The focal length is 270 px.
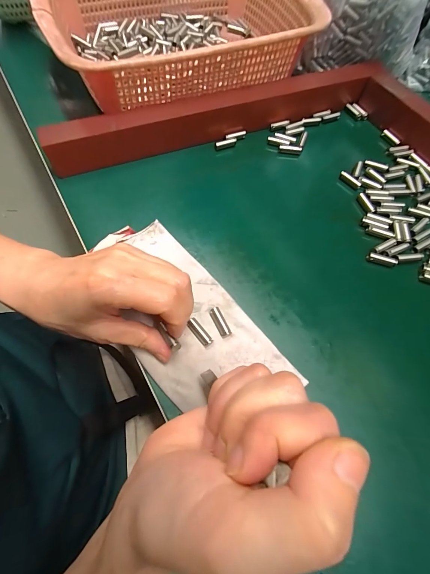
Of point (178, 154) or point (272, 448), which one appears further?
point (178, 154)

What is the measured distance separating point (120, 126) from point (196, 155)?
88 millimetres

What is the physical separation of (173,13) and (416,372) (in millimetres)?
724

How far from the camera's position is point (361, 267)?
1.870 feet

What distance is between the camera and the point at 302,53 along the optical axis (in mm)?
352

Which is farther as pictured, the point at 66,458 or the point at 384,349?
the point at 384,349

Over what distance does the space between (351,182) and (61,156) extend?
29.3 cm

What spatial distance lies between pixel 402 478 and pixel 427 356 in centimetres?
22.3

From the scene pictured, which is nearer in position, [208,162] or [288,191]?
[208,162]

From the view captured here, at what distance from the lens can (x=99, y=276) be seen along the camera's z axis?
15.2 centimetres

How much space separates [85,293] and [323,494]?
0.141 metres

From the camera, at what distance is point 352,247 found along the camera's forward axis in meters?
0.561

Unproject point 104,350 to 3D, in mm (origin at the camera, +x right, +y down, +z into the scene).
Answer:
(-148, 85, 362)

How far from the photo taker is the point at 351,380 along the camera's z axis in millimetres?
563

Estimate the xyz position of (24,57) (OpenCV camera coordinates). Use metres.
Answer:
(-0.274, -0.330, 0.388)

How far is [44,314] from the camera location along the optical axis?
6.72 inches

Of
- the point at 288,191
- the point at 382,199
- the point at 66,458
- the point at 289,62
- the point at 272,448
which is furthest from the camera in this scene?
the point at 288,191

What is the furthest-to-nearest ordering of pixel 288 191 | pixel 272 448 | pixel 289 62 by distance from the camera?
pixel 288 191, pixel 289 62, pixel 272 448

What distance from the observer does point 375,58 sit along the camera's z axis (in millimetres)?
329

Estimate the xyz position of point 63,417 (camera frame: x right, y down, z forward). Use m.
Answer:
(-0.132, 0.113, 0.234)

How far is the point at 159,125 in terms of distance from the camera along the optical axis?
0.879 feet

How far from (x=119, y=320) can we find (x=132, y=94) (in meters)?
0.241

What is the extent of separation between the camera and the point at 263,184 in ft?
1.697
